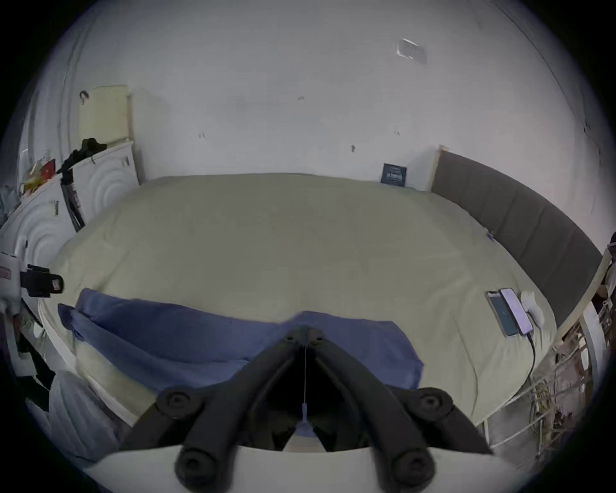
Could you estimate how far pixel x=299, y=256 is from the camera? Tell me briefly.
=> About 15.7 inches.
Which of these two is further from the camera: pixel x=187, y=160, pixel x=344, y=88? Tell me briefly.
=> Pixel x=187, y=160 is further away.
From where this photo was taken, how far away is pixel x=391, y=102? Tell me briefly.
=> About 31.6 inches from the camera.
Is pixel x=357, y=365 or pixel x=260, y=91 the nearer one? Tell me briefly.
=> That's pixel x=357, y=365.
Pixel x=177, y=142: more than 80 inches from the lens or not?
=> Nope
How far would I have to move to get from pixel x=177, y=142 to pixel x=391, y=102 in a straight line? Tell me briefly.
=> Close to 56.3 inches.
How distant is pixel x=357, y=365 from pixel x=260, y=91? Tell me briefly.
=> It's about 48.7 inches.
